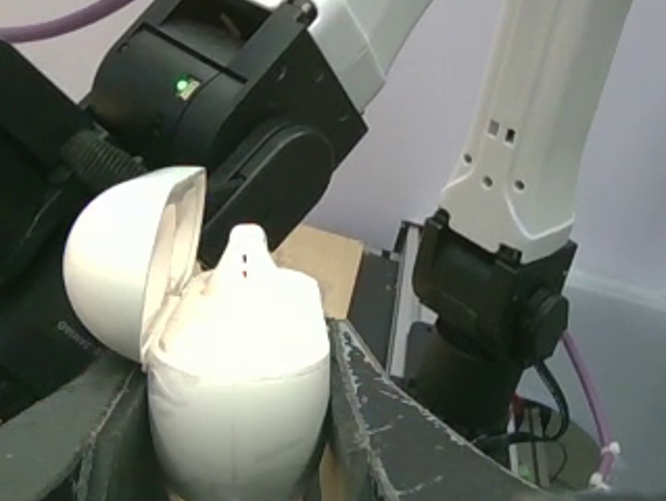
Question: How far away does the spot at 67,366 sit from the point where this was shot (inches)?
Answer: 9.1 in

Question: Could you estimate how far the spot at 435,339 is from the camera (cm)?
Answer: 52.5 cm

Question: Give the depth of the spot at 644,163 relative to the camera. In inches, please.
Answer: 29.6 in

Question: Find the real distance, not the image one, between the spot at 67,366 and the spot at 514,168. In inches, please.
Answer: 10.8 in

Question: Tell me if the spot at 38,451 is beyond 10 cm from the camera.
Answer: no

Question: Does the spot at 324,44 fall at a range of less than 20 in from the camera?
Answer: yes

